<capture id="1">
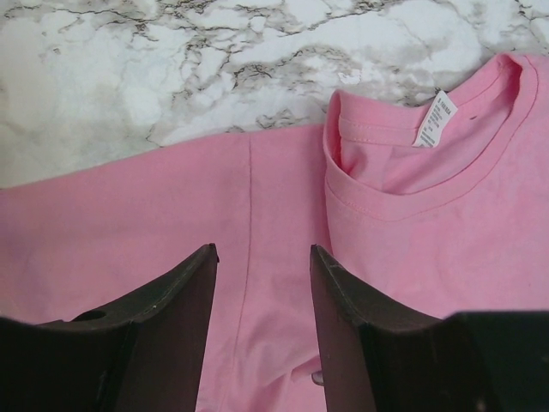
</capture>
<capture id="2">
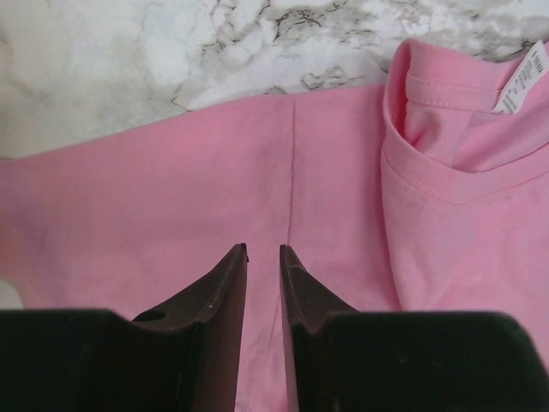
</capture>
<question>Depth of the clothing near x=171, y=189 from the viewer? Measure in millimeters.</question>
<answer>I'd estimate 189 millimetres.</answer>
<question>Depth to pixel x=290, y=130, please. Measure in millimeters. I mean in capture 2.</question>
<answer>About 190 millimetres.</answer>
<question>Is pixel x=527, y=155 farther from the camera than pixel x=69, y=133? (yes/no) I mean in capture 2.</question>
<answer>Yes</answer>
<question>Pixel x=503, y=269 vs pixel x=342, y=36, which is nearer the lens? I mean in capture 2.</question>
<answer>The closer one is pixel x=342, y=36.</answer>
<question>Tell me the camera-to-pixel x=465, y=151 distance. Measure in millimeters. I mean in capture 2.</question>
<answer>Roughly 206 millimetres.</answer>
